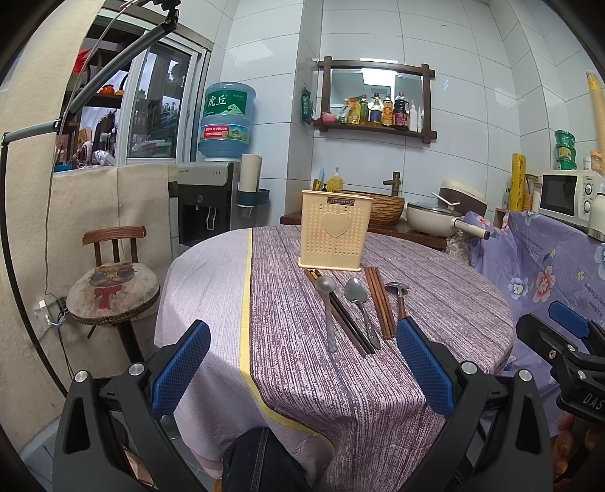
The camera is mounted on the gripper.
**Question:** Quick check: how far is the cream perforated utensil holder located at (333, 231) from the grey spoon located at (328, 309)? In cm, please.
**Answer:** 18.2 cm

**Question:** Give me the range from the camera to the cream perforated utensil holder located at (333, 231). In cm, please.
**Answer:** 45.1 cm

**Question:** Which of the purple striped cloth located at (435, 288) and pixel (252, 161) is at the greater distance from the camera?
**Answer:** pixel (252, 161)

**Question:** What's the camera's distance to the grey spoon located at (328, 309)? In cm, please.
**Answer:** 31.7 cm

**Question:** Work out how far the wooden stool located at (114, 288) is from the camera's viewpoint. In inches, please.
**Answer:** 18.6 in

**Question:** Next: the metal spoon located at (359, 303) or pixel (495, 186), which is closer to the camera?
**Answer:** the metal spoon located at (359, 303)

